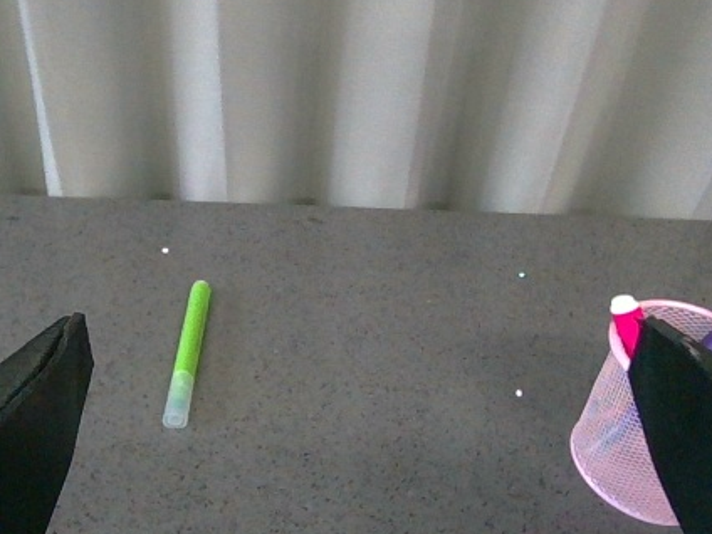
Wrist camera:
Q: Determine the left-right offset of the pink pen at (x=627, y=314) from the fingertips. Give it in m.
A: right: 0.182 m
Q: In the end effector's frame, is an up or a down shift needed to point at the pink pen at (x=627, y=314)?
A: down
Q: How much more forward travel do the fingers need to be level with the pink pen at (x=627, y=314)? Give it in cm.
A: 22.0 cm
